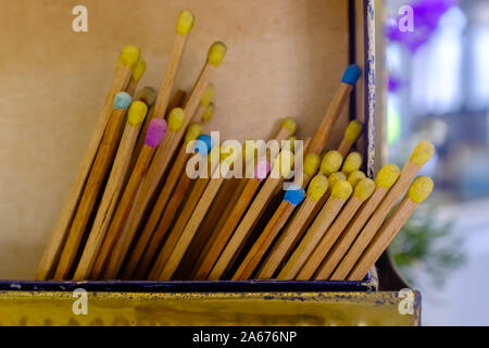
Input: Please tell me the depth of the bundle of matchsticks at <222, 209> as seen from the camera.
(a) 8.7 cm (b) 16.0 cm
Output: b
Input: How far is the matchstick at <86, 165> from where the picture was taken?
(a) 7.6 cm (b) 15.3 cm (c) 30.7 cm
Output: b
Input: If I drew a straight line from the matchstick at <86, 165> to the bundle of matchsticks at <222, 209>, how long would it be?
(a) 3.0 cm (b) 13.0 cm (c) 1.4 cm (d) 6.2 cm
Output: a
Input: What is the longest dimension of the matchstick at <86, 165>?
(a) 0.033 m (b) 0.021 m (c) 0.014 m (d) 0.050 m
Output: d
